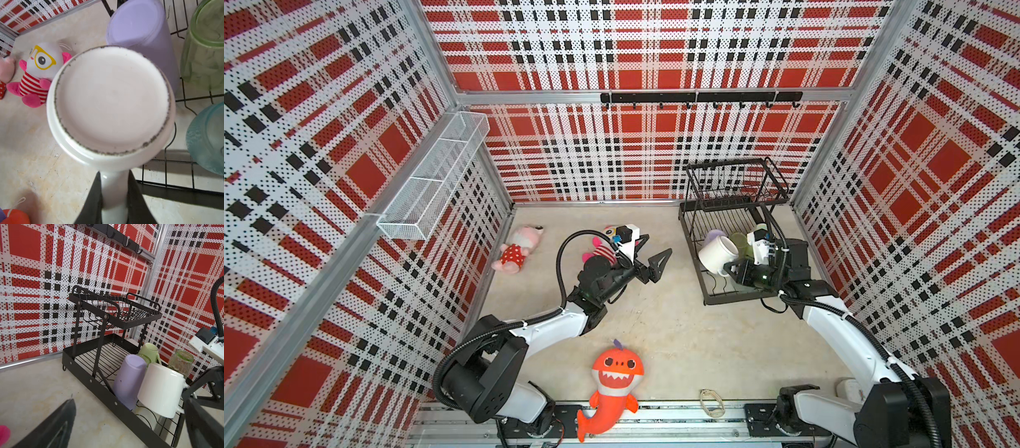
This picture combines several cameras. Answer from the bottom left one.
Operator: Measure the sideways offset of the pale-green mug near 149,349 from the jaws.
Robot: 3.1 inches to the right.
Operator: Is the pale-green mug near 149,349 beyond where the jaws end up after a 20 inches advance along their pointing direction? Write 1 for yes and 0 for no.
Robot: 0
Operator: Sideways adjustment for the upside-down lavender cup near 128,379?
Robot: Around 0.1 inches to the left.
Operator: How far does the camera sit from the upside-down lavender cup near 128,379?
Robot: It's about 12.4 inches away.
